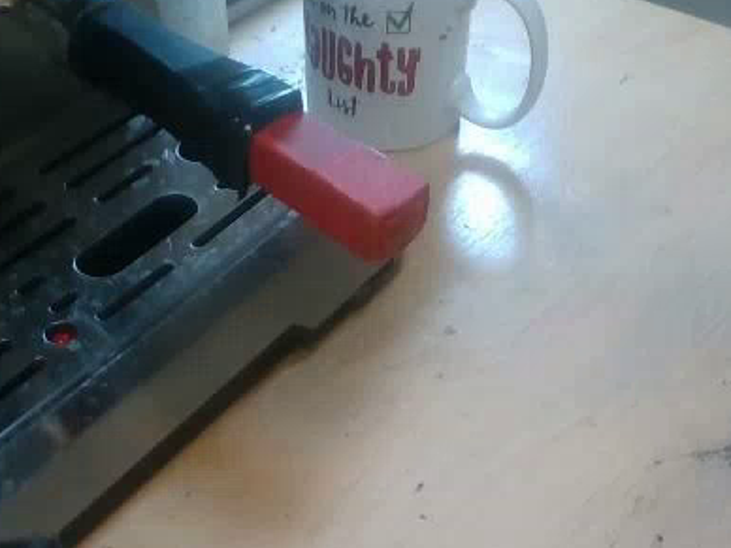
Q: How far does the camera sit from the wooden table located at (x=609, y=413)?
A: 43.6 cm
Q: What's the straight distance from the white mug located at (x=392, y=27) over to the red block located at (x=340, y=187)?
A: 25.1 cm
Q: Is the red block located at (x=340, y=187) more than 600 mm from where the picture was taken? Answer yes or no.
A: no
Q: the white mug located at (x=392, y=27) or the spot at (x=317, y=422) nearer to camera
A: the spot at (x=317, y=422)
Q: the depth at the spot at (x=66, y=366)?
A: 37.3 cm
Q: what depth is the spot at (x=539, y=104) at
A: 61.1 cm
